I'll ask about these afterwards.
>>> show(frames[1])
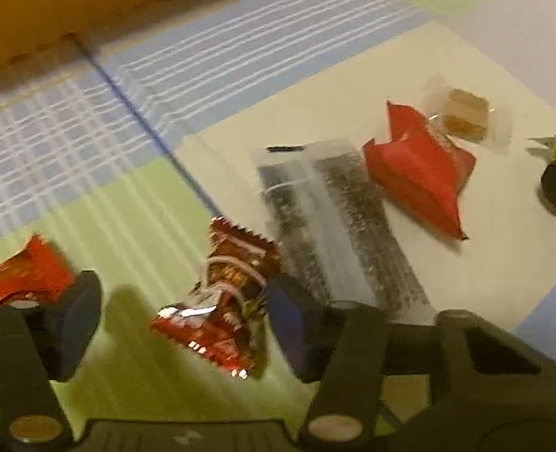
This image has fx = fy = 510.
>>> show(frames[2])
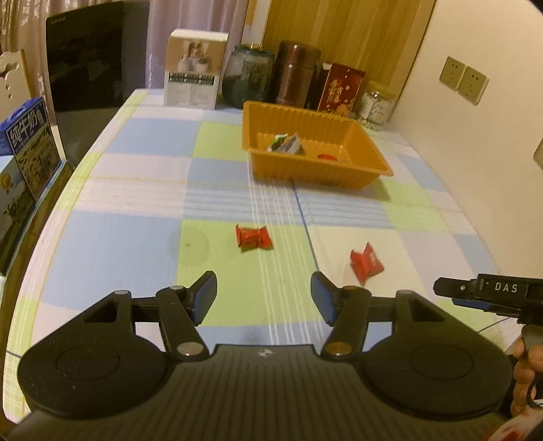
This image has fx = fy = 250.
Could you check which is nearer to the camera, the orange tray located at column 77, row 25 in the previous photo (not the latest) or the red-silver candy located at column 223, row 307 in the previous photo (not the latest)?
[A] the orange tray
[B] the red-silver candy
B
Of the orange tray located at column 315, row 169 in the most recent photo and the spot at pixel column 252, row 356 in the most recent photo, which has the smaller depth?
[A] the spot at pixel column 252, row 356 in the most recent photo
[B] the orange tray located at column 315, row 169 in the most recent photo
A
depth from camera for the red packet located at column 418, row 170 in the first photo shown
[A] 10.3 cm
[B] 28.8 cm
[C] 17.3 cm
C
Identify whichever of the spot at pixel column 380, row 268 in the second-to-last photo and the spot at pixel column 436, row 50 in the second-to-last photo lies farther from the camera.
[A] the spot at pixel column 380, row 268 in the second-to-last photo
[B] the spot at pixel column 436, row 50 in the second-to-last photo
B
